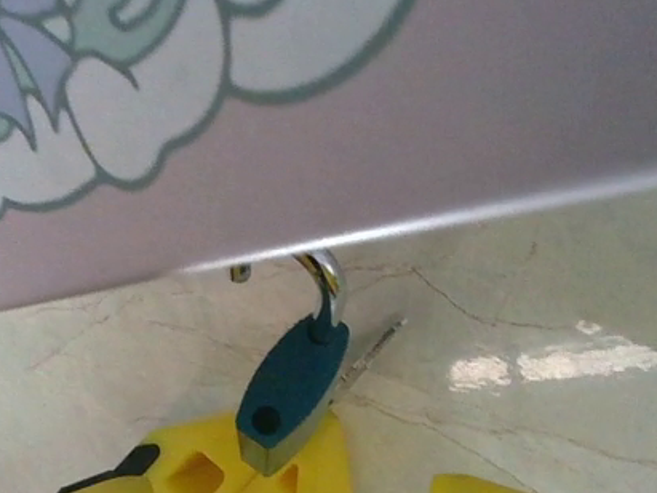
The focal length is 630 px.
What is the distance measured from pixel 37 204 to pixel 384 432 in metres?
0.106

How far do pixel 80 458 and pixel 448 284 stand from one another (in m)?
0.167

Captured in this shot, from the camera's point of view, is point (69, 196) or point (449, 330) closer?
point (69, 196)

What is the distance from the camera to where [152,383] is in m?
0.184

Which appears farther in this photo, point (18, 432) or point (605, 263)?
point (18, 432)

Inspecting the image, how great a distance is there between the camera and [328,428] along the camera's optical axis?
0.143 meters

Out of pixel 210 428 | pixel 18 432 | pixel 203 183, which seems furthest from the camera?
pixel 18 432

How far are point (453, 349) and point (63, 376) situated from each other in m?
0.142

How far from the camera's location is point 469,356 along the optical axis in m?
0.129

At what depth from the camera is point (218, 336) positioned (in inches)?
6.43

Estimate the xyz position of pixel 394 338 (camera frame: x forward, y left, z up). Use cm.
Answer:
(13.7, -1.4, -2.0)

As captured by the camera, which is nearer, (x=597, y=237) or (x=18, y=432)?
(x=597, y=237)

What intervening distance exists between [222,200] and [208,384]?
0.128 meters

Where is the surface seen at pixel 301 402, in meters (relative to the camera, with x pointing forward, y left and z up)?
(0.102, 0.005, -0.026)

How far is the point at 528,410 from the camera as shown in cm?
12.7

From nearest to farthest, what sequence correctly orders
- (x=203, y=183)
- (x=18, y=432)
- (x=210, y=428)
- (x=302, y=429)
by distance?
(x=203, y=183) → (x=302, y=429) → (x=210, y=428) → (x=18, y=432)

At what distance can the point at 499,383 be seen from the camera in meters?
0.128

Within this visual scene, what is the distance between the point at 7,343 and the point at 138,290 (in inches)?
3.24

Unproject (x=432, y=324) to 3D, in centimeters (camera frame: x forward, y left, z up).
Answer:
(13.1, -2.1, -1.6)

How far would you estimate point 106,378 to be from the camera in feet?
0.643

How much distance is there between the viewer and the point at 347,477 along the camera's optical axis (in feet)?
0.491

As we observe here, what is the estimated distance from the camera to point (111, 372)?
7.61 inches
